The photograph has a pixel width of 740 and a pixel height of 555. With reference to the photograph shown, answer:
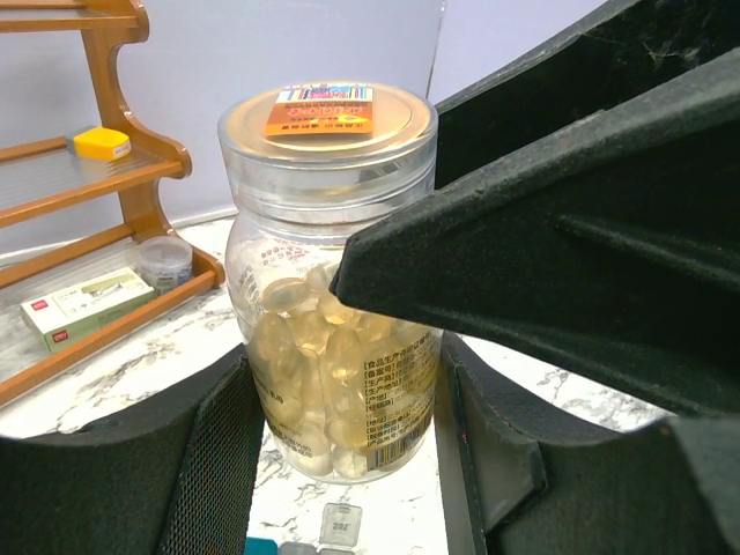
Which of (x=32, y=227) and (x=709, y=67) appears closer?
(x=709, y=67)

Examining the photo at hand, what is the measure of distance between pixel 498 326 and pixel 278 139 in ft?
0.169

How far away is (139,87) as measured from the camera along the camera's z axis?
579mm

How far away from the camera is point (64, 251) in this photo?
56.4cm

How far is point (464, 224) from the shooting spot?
6.8 cm

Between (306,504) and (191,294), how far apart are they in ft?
0.941

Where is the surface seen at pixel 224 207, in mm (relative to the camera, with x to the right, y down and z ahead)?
(-246, -125, 745)

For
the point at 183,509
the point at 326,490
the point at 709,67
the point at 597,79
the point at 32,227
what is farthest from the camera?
the point at 32,227

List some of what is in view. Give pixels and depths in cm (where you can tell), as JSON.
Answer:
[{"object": "containers", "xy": [338, 523], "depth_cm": 32.6}, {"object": "clear pill bottle", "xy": [330, 335]}]

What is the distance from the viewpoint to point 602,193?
2.47 inches

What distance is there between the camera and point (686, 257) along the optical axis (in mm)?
65

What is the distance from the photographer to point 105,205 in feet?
2.023

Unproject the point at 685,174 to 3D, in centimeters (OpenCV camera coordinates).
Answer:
(4.2, -1.5, 6.0)

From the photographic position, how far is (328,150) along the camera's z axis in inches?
3.09

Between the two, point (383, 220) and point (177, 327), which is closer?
point (383, 220)

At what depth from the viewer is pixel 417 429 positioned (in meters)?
0.126

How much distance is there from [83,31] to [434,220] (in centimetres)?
57.8

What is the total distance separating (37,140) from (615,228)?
0.647m
